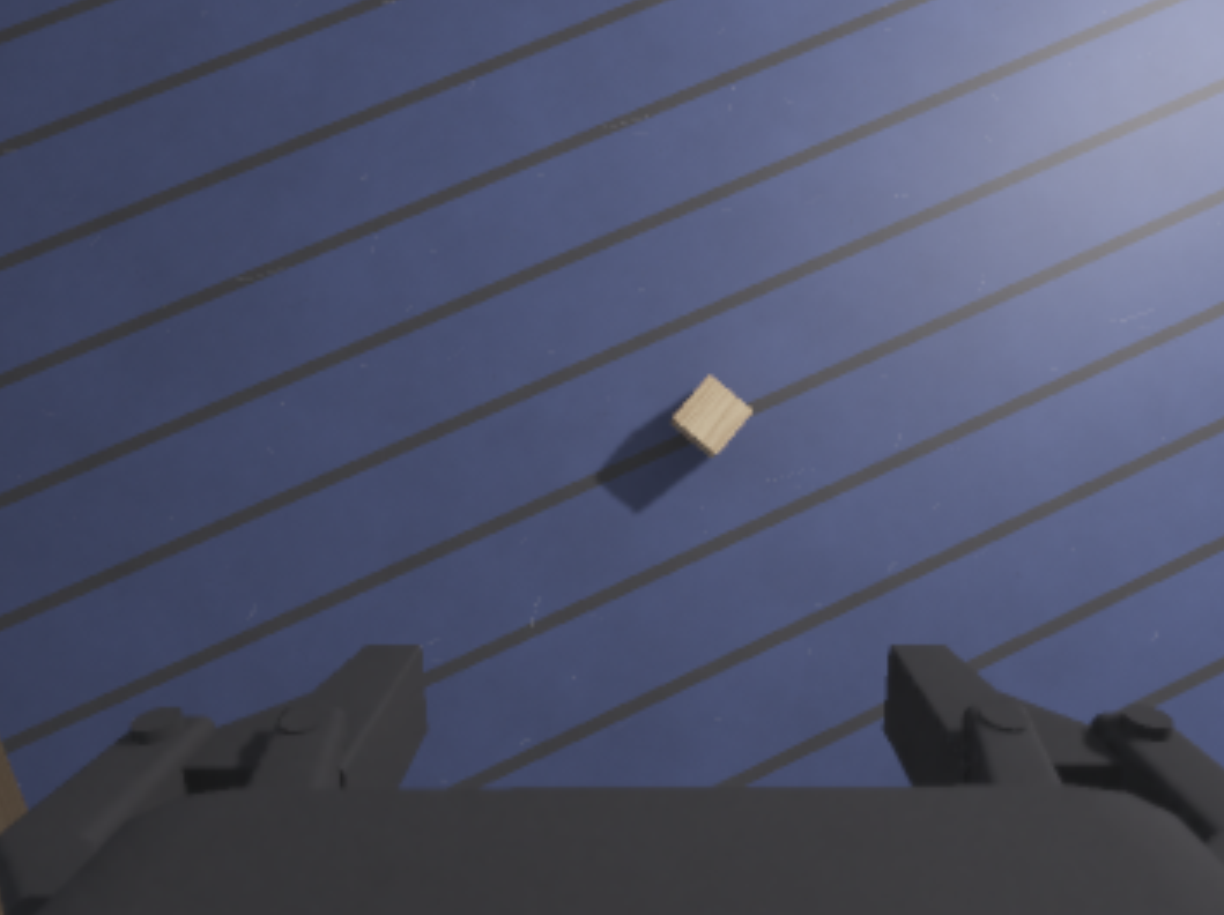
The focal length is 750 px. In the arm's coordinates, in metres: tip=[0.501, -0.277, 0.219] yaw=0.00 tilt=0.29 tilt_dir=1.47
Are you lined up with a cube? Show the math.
Cube: at (712, 417)
Spot straight below the gripper: (639, 554)
Gap right in the picture ≈ 0.031 m
Gap up in the picture ≈ 0.061 m
Picture right, in the arm's axes = (cos(yaw), sin(yaw)) = (cos(0.00), sin(0.00)) = (1.000, 0.000)
Picture up, in the arm's axes = (-sin(yaw), cos(yaw)) = (0.000, 1.000)
Move = gap right * picture right + gap up * picture up = 0.031 * (1.000, 0.000) + 0.061 * (0.000, 1.000) = (0.031, 0.061) m
New position = tip + move = (0.501, -0.277) + (0.031, 0.061) = (0.532, -0.216) m
Distance to move = sqrt(0.031^2 + 0.061^2) = 0.068 m
Lined up (within 0.02 m)? 0.068 >= 0.02, so no
